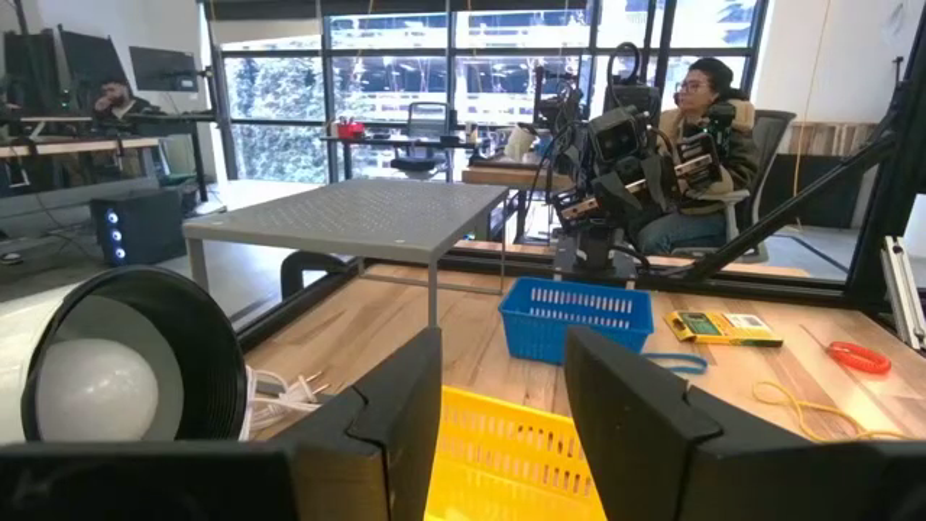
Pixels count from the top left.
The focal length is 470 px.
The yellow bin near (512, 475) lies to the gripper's right.
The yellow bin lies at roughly 0.330 m from the camera.
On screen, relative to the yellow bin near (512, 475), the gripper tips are higher.
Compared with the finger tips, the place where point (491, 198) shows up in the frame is higher.
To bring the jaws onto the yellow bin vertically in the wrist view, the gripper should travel 0.197 m down.
